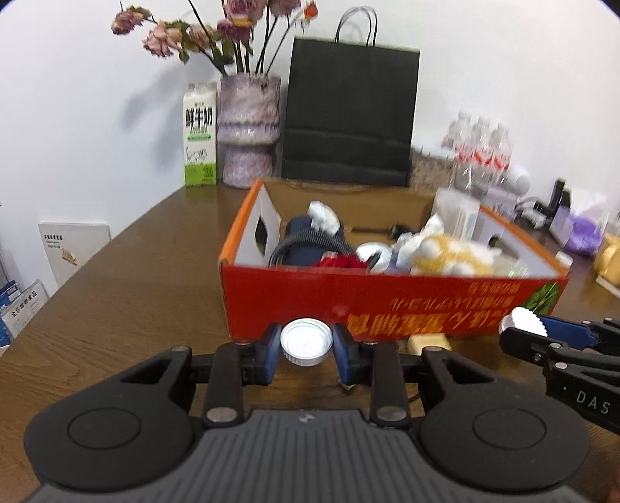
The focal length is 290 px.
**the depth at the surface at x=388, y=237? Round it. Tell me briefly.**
It's about 16 inches away.

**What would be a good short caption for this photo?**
Gripper at a cluttered tabletop

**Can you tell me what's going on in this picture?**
A black gripper holds a round white cap over a brown wooden table, with an open red box of assorted items, a vase of flowers, a carton and a black paper bag behind it.

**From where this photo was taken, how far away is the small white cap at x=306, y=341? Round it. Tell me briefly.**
Its depth is about 5 inches.

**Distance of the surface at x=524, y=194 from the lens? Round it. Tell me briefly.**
Approximately 24 inches.

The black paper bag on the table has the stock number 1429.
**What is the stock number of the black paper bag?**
The black paper bag's stock number is 1429.

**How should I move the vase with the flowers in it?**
Hold it upright with both hands around its body, and avoid knocking the flowers.

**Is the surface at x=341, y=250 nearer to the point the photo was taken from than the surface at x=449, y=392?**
no

